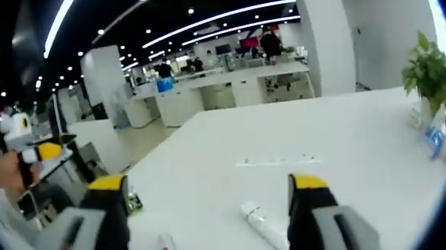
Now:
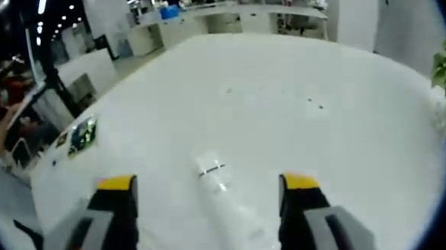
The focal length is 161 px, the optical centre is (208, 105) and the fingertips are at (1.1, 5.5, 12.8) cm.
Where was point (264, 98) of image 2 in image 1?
[272, 161]
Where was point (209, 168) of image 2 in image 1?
[250, 211]
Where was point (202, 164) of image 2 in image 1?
[245, 209]
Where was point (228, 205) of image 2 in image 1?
[270, 229]
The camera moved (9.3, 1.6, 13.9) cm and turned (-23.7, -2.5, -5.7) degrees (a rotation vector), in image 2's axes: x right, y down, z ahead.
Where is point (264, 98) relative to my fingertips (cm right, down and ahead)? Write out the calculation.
In image 1: (272, 161)
Lens distortion: too large to triangulate
Estimated depth ≈ 35.2 cm
Right of the camera ≈ 12.8 cm
Down from the camera ≈ -1.6 cm
From the fingertips = (right, down, depth) - fingertips = (12.8, -1.6, 35.2) - (1.1, 5.5, 12.8) = (11.7, -7.1, 22.4) cm
Would the fingertips close on that exact spot? no
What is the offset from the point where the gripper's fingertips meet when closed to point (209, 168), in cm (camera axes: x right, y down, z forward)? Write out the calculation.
In image 1: (250, 211)
Lens distortion: too large to triangulate
Estimated depth ≈ 24.0 cm
Right of the camera ≈ 0.3 cm
Down from the camera ≈ 9.9 cm
From the fingertips = (right, down, depth) - fingertips = (0.3, 9.9, 24.0) - (1.1, 5.5, 12.8) = (-0.8, 4.4, 11.2) cm
Would the fingertips close on that exact spot? no
